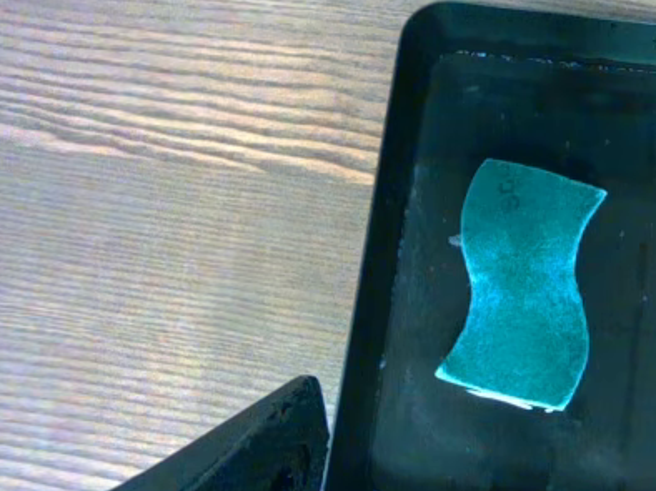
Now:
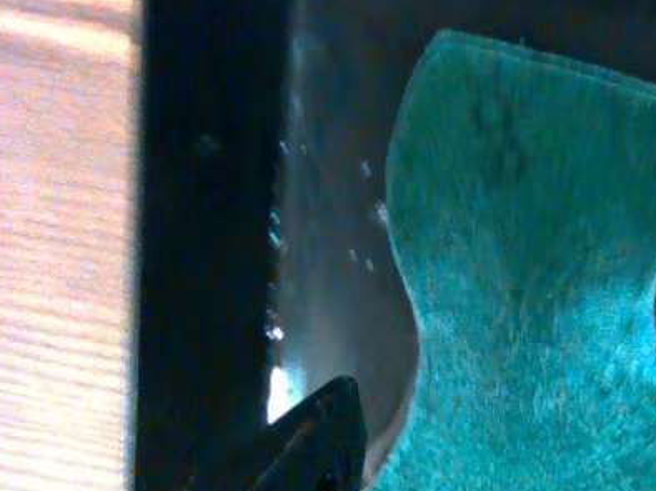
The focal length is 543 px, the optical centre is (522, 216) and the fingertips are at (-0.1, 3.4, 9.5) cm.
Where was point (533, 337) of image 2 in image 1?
[523, 272]
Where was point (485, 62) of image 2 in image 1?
[503, 167]
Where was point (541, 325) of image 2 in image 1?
[526, 267]
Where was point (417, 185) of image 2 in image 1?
[475, 216]
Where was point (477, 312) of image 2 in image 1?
[499, 268]
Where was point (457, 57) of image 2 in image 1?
[492, 166]
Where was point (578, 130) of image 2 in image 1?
[540, 191]
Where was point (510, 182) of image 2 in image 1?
[513, 211]
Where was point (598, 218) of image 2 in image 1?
[548, 225]
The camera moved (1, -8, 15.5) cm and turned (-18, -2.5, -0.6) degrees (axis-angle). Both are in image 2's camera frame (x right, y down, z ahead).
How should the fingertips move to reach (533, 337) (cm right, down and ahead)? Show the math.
Match in image 1: (523, 272)
Lens distortion: small
With the camera's turn undone = (523, 272) rotated by (18, 2.5, 0.6) degrees = (547, 100)
Shift in y = 100 - 337 = -237 px
Pixels from centre = 100 - 216 = -116 px
Depth = (focal length × move down - pixels from centre × move ahead) / shift = (543 × (-8) - (-116) × 15.5) / (-237) = (-4344 - (-1798)) / (-237) = -2546 / (-237) = 10.7 cm
Right of the camera = (x - centre x) × depth / focal length = (533 - 522) × 10.7 / 543 = 0.2 cm
Down from the camera = (y - centre y) × depth / focal length = (337 - 216) × 10.7 / 543 = 2.4 cm
From the fingertips = (right, down, depth) - fingertips = (0.2, 2.4, 10.7) - (-0.1, 3.4, 9.5) = (0.3, -1.0, 1.2) cm
Between the fingers? maybe
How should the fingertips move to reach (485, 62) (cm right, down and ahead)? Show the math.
Match in image 1: (503, 167)
Lens distortion: small
With the camera's turn undone = (503, 167) rotated by (18, 2.5, 0.6) degrees = (528, -16)
Shift in y = -16 - 62 = -78 px
Pixels from centre = -16 - 216 = -232 px
Depth = (focal length × move down - pixels from centre × move ahead) / shift = (543 × (-8) - (-232) × 15.5) / (-78) = (-4344 - (-3596)) / (-78) = -748 / (-78) = 9.6 cm
Right of the camera = (x - centre x) × depth / focal length = (485 - 522) × 9.6 / 543 = -0.7 cm
Down from the camera = (y - centre y) × depth / focal length = (62 - 216) × 9.6 / 543 = -2.7 cm
From the fingertips = (right, down, depth) - fingertips = (-0.7, -2.7, 9.6) - (-0.1, 3.4, 9.5) = (-0.6, -6.1, 0.1) cm
Between the fingers? no
